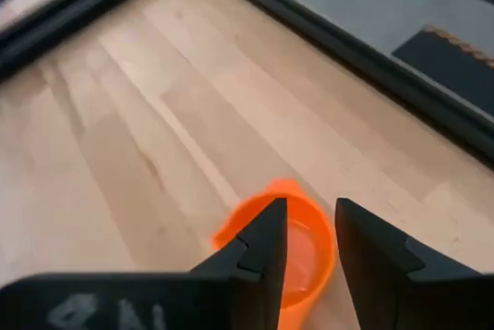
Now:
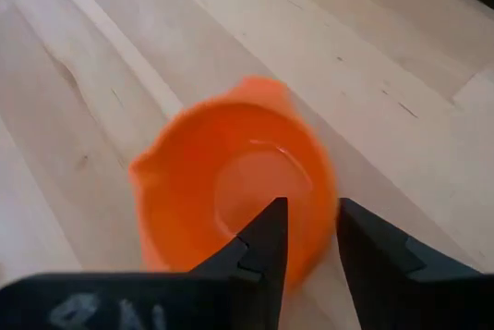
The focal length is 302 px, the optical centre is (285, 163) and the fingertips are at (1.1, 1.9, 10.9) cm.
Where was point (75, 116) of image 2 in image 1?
[156, 197]
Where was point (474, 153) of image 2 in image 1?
[436, 239]
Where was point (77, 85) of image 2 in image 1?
[158, 174]
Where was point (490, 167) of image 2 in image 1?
[447, 250]
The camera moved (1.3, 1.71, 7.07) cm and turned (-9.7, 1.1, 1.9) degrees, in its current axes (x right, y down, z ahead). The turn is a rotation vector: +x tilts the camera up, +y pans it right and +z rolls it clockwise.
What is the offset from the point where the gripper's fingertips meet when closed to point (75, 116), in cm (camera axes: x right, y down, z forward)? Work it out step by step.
Match in image 1: (156, 197)
Lens distortion: small
Without the rotation = (156, 197) rotated by (9.7, -1.1, -1.9) degrees = (150, 150)
Disparity in x = 150 - 75 = 75 px
Pixels from centre = 150 - 285 = -135 px
Depth = (focal length * move right - pixels from centre * move ahead) / disparity = (302 * 1.3 - (-135) * 7.07) / 75 = (392.6 - (-954.45)) / 75 = 1347.05 / 75 = 18.0 cm
Right of the camera ≈ -12.7 cm
Down from the camera ≈ -2.8 cm
From the fingertips = (right, down, depth) - fingertips = (-12.7, -2.8, 18.0) - (1.1, 1.9, 10.9) = (-13.8, -4.7, 7.1) cm
Between the fingers? no
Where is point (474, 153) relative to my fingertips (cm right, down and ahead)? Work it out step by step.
Match in image 1: (436, 239)
Lens distortion: small
Without the rotation = (436, 239) rotated by (9.7, -1.1, -1.9) degrees = (427, 181)
Disparity in x = 427 - 474 = -47 px
Pixels from centre = 427 - 285 = 142 px
Depth = (focal length * move right - pixels from centre * move ahead) / disparity = (302 * 1.3 - 142 * 7.07) / (-47) = (392.6 - 1003.94) / (-47) = -611.34 / (-47) = 13.0 cm
Right of the camera = (x - centre x) * depth / focal length = (474 - 285) * 13.0 / 302 = 8.1 cm
Down from the camera = (y - centre y) * depth / focal length = (153 - 163) * 13.0 / 302 = -0.4 cm
From the fingertips = (right, down, depth) - fingertips = (8.1, -0.4, 13.0) - (1.1, 1.9, 10.9) = (7.0, -2.3, 2.1) cm
Between the fingers? no
